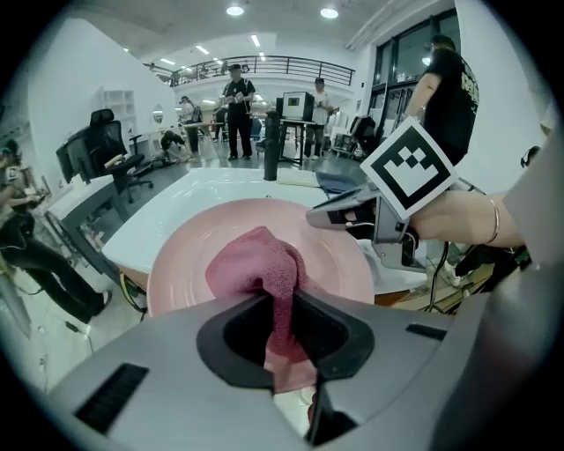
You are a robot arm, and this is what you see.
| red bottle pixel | not in the image |
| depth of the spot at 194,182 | 0.37 m |
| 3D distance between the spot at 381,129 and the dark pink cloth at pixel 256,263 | 4.89 m |
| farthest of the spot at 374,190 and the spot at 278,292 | the spot at 374,190 |
